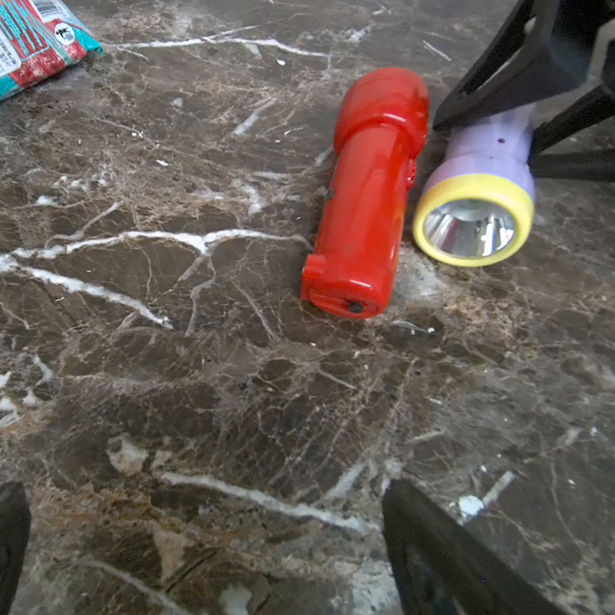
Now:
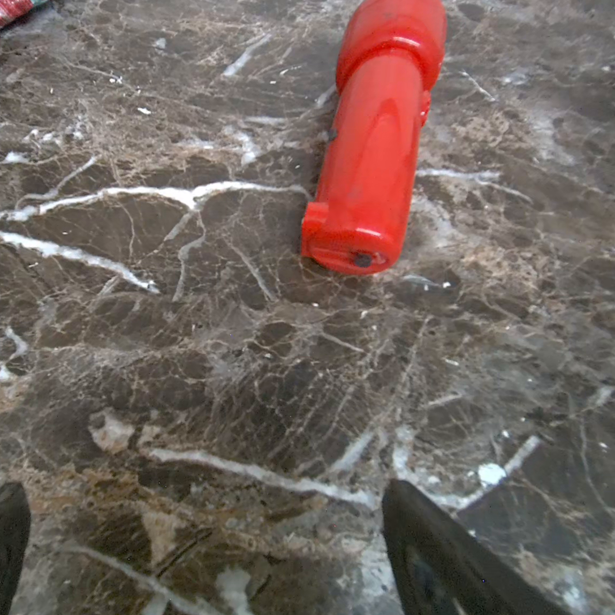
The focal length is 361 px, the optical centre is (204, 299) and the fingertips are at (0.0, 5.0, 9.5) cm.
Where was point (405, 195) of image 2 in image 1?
[392, 251]
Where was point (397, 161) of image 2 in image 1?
[386, 222]
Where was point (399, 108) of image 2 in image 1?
[388, 175]
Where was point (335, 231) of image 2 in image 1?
[331, 281]
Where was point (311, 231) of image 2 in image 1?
[310, 280]
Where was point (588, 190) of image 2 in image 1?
[557, 248]
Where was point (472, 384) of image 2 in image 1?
[454, 421]
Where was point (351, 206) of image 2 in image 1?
[346, 260]
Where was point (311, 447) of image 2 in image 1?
[308, 475]
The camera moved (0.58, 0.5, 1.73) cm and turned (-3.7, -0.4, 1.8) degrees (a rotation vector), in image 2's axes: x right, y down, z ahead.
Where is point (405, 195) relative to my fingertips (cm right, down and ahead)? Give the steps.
Same point in image 1: (392, 251)
Lens distortion: small, but non-square pixels can throw off triangulation
Depth ≈ 13.7 cm
Right of the camera ≈ 7.6 cm
Down from the camera ≈ -3.7 cm
Offset = (right, down, depth) - fingertips = (7.6, -3.7, 13.7) - (0.0, 5.0, 9.5) = (7.6, -8.7, 4.2) cm
Would closing now pinch that exact spot? no
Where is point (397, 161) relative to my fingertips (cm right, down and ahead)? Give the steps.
Same point in image 1: (386, 222)
Lens distortion: small, but non-square pixels can throw off triangulation
Depth ≈ 13.9 cm
Right of the camera ≈ 7.5 cm
Down from the camera ≈ -5.0 cm
Offset = (right, down, depth) - fingertips = (7.5, -5.0, 13.9) - (0.0, 5.0, 9.5) = (7.5, -10.0, 4.4) cm
Would closing now pinch that exact spot? no
